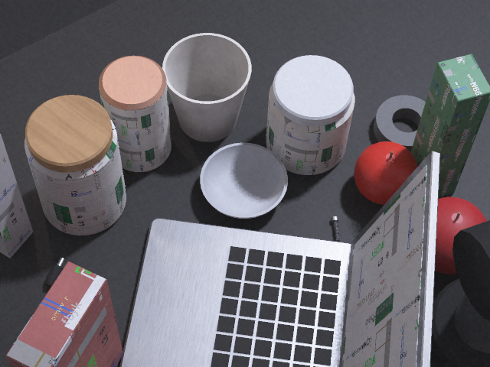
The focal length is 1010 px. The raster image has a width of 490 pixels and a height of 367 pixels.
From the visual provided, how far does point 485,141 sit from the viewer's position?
110.3 centimetres

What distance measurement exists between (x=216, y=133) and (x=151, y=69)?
12.1 cm

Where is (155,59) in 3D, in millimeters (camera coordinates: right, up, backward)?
(-101, 141, -1151)

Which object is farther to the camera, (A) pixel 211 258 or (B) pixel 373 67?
(B) pixel 373 67

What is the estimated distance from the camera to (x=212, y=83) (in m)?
1.109

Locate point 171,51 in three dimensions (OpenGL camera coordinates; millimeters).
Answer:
(-76, 136, -1044)

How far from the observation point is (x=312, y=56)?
3.361ft

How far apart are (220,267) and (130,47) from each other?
0.304m

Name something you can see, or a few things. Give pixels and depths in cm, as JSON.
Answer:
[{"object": "plug", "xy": [54, 272], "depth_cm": 99.7}]

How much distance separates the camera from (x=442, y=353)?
0.945 m

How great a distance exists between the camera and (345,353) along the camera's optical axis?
3.093 feet

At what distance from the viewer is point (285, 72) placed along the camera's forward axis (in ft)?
3.326

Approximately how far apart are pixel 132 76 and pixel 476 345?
414 millimetres

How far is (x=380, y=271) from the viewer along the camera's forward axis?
35.72 inches

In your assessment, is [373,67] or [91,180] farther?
[373,67]

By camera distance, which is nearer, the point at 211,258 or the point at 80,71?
the point at 211,258

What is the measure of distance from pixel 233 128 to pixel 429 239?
1.122 feet

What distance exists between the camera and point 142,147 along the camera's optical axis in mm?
1028
